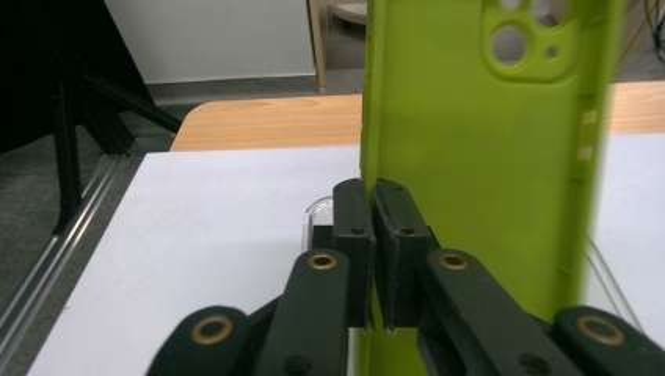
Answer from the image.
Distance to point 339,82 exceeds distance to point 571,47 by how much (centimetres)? 128.2 centimeters
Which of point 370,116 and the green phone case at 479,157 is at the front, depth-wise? Point 370,116
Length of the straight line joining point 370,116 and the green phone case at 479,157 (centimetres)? 6.1 centimeters
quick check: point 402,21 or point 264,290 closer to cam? Point 402,21
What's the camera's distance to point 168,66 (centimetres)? 131.5 centimeters
